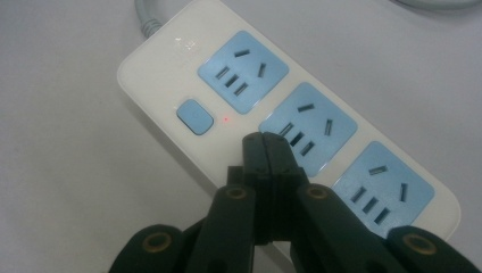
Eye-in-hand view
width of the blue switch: 1 cm
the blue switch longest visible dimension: 2 cm
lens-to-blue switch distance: 12 cm
